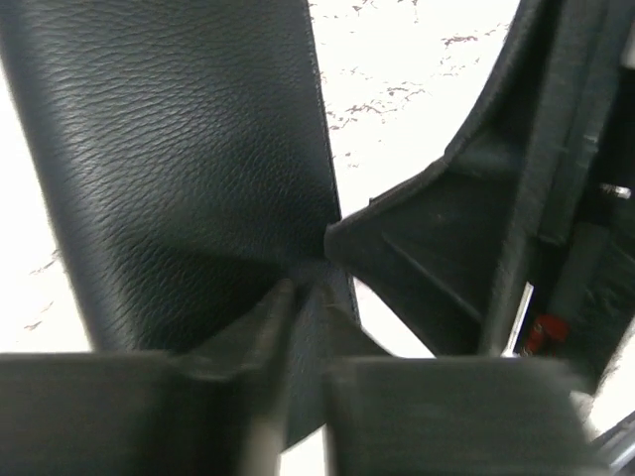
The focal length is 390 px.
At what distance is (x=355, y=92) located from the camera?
0.195 m

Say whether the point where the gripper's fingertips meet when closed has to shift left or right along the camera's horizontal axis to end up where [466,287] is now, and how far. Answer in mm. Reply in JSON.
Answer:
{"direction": "right", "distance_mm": 48}

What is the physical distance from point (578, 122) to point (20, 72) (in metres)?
0.142

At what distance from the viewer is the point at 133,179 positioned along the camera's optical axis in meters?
0.123

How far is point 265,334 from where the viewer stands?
94 mm

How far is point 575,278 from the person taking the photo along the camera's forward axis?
0.079 m

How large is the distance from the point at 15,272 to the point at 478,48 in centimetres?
26.4

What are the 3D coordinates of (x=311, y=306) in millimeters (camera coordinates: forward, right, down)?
(159, -4, 26)

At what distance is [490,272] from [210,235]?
0.295ft

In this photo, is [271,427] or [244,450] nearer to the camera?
[244,450]

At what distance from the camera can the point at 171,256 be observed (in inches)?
5.07

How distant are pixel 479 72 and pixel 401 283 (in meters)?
0.178

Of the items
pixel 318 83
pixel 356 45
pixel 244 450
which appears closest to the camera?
pixel 244 450

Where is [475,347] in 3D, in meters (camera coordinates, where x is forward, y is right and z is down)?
(0.109, 0.044, 0.030)

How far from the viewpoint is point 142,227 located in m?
0.125

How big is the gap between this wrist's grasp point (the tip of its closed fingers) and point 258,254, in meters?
0.022

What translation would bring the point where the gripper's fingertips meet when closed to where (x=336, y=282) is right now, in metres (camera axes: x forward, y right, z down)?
(0.018, 0.014, -0.002)

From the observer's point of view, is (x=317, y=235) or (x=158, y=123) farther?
(x=317, y=235)

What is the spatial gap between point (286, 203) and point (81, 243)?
0.070 metres

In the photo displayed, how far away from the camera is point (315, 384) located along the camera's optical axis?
0.531 feet

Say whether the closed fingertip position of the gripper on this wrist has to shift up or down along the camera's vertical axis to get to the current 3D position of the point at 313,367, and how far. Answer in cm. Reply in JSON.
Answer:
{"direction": "down", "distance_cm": 3.3}

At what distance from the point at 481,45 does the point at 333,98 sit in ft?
0.397

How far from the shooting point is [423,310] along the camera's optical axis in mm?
126

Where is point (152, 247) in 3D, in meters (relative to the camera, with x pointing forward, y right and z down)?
(0.126, -0.055, 0.002)

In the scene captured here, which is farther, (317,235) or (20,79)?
(317,235)

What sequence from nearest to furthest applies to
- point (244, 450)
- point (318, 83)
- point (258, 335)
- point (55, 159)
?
point (244, 450), point (258, 335), point (55, 159), point (318, 83)

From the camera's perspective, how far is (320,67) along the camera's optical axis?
18.5 centimetres
